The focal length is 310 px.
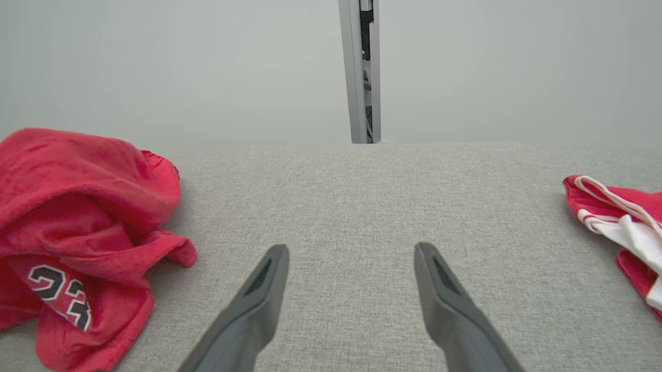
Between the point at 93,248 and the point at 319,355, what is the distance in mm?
130

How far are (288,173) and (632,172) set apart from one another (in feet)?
1.125

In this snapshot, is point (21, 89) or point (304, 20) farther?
point (21, 89)

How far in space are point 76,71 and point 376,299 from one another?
0.853 m

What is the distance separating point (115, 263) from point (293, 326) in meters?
0.102

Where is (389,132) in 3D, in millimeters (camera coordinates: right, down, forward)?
(126, -115, 693)

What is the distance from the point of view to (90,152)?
0.198 metres

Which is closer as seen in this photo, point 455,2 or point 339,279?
point 339,279

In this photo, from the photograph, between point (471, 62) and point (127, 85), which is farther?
point (127, 85)

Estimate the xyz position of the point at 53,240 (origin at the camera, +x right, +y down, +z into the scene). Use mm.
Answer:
(-131, 26, 148)

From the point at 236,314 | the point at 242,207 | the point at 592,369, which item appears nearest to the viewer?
the point at 236,314

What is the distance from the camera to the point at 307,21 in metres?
0.604

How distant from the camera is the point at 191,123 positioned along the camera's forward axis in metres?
0.739

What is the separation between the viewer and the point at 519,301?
0.172 meters

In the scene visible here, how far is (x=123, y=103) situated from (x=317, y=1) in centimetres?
48.8

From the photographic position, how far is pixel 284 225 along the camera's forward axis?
9.91 inches

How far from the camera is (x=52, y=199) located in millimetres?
152

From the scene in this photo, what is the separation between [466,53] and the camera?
1.910 ft

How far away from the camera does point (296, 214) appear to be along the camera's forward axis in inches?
10.36

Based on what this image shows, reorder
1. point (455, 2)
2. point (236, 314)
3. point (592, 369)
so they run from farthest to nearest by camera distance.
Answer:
1. point (455, 2)
2. point (592, 369)
3. point (236, 314)

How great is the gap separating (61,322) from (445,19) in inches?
25.14

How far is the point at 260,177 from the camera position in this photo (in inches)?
13.10

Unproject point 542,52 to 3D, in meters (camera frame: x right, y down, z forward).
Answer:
(0.369, -0.234, 0.551)
